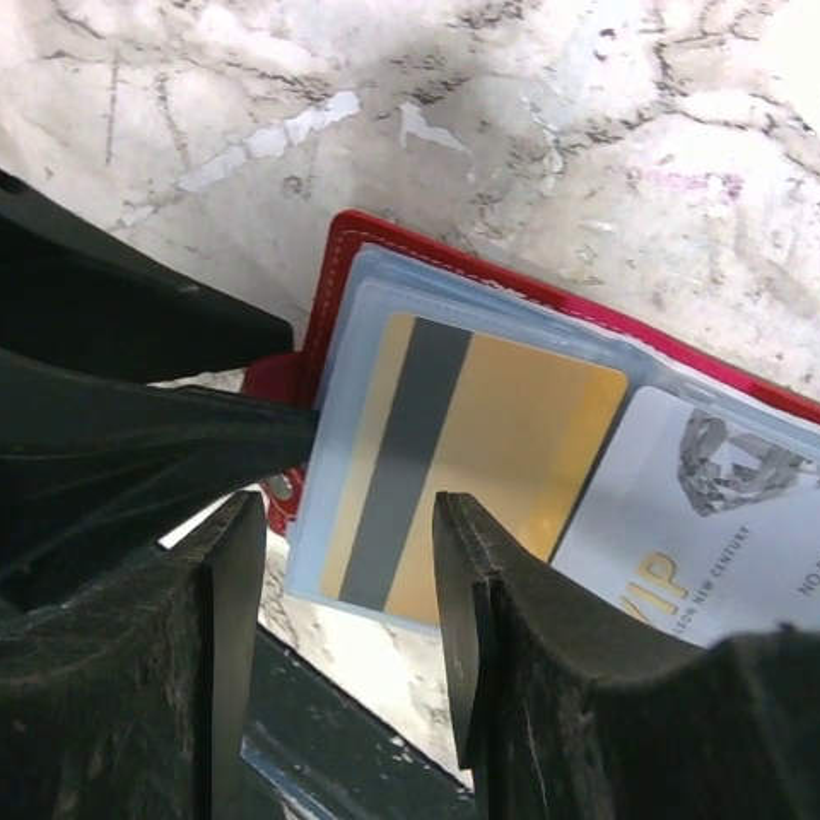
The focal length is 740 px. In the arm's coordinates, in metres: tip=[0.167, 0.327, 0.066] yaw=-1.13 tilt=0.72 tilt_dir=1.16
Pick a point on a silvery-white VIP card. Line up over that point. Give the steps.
Silvery-white VIP card: at (723, 533)
Where the gripper would land: (437, 439)
Gap right in the picture: about 0.067 m
Gap up in the picture: about -0.011 m
Picture right, in the arm's axes = (cos(yaw), sin(yaw)) = (cos(-1.13), sin(-1.13)) = (0.427, -0.904)
Picture up, in the arm's axes = (-sin(yaw), cos(yaw)) = (0.904, 0.427)
Move = gap right * picture right + gap up * picture up = 0.067 * (0.427, -0.904) + (-0.011) * (0.904, 0.427) = (0.019, -0.065) m
Goal = tip + move = (0.167, 0.327) + (0.019, -0.065) = (0.186, 0.262) m
Distance to move = sqrt(0.019^2 + (-0.065)^2) = 0.068 m
Lined up before moving (within 0.02 m)? 0.068 >= 0.02, so no
